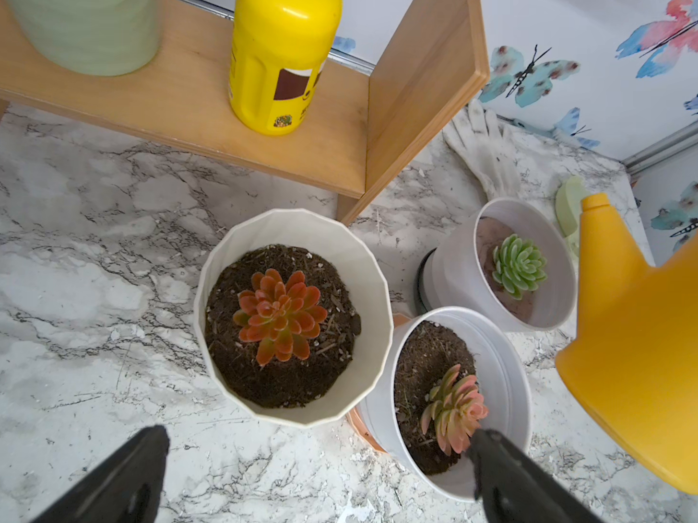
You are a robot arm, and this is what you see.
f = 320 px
So how far away from us is the surface at [121, 353] in this picture? Answer: 26.3 cm.
From the viewpoint of this shot, is the surface at [90, 241] under 13 cm away? (yes/no) Answer: No.
Tell me how far it is between the surface at [58, 44] and the surface at [257, 139]. Answer: 15.4 cm.
What's the depth of the surface at [48, 192] in this frame? Answer: 27.2 cm.
Which sits further from the lens, the surface at [58, 44] or the surface at [177, 320]? Answer: The surface at [177, 320].
How far from the camera would you say the surface at [257, 139] is? Answer: 29.5 cm.
Give the depth of the surface at [88, 115] relative to the camera. Answer: 23.8 cm.
How long would a straight line from the surface at [90, 241] to the surface at [121, 353] be? Answer: 10.2 cm.
